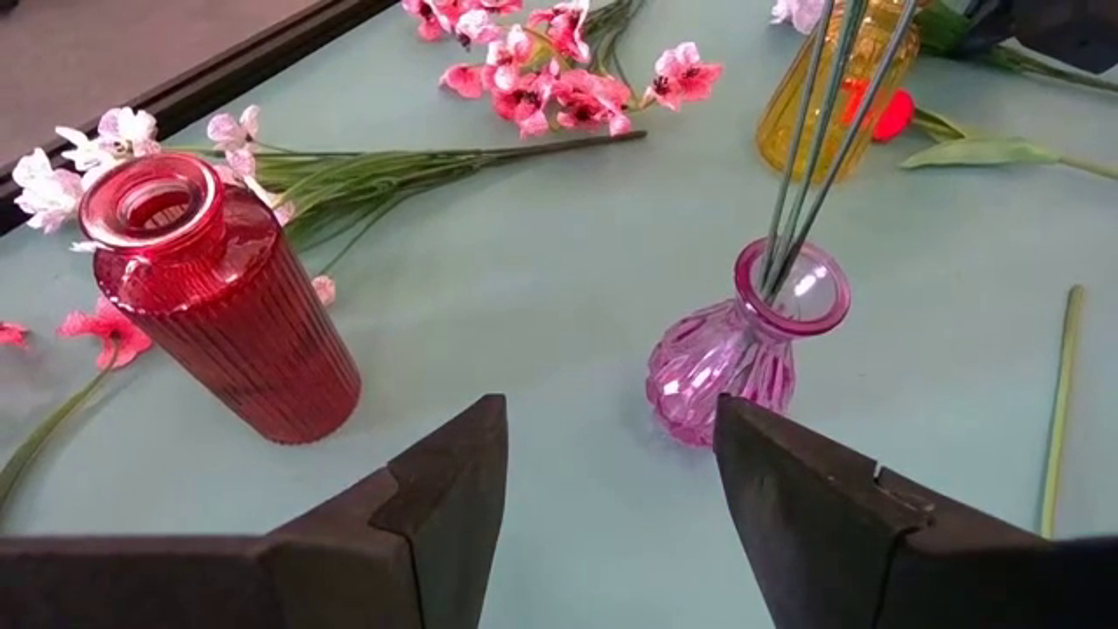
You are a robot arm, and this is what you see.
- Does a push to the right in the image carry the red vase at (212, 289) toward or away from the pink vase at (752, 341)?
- Toward
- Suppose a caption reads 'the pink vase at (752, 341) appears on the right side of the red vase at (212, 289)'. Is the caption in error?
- No
